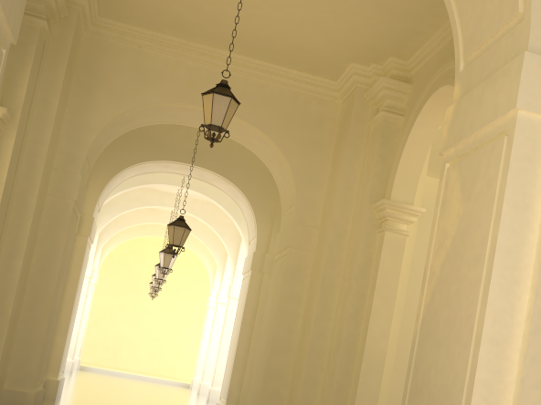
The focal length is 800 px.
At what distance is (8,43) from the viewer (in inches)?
254

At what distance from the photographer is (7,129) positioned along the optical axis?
1169 centimetres

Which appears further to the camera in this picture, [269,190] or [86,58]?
[269,190]

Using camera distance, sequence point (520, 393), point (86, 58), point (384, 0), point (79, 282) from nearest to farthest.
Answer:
1. point (520, 393)
2. point (384, 0)
3. point (86, 58)
4. point (79, 282)

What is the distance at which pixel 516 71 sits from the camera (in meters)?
5.73

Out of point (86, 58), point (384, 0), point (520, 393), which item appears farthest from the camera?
point (86, 58)

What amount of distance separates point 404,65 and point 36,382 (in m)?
7.78

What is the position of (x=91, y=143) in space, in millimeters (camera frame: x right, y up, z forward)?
(-2898, 932, 13657)

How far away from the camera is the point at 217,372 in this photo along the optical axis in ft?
87.3

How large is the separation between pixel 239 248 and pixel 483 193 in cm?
2173

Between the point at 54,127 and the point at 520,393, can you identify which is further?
the point at 54,127

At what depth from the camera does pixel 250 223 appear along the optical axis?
1919 cm

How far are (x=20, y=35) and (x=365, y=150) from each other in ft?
17.7

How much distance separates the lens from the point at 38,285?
13101 mm

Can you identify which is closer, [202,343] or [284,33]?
[284,33]

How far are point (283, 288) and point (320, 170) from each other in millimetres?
2200

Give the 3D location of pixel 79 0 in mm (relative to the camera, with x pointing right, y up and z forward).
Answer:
(-2849, 3008, 12849)

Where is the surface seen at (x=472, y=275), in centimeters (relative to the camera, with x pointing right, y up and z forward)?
(147, -52, 571)

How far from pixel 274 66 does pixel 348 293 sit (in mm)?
4318

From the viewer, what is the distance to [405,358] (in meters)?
18.5

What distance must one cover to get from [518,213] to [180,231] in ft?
37.5

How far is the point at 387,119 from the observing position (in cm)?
1269

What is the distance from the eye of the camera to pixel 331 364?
12.4 meters
